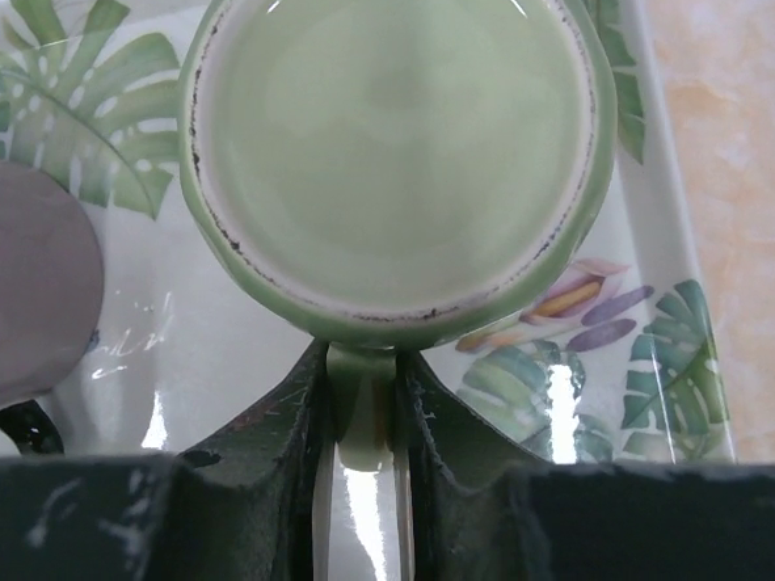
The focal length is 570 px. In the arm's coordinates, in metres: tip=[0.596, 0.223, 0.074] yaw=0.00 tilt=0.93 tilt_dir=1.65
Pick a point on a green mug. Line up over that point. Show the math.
Green mug: at (401, 135)
Where the gripper would land: (366, 348)
Error right in the image ≈ 0.013 m
Error up in the image ≈ 0.039 m
Image right, in the arm's axes = (cos(yaw), sin(yaw)) = (cos(0.00), sin(0.00)) = (1.000, 0.000)
Image up, in the arm's axes = (-sin(yaw), cos(yaw)) = (0.000, 1.000)
Move = error right · image right + error up · image up = 0.013 · (1.000, 0.000) + 0.039 · (0.000, 1.000) = (0.013, 0.039) m
Goal = tip + move = (0.596, 0.223) + (0.013, 0.039) = (0.609, 0.262) m
Length of the move = √(0.013² + 0.039²) = 0.041 m
Lined up before moving (within 0.02 m)? 0.041 ≥ 0.02, so no
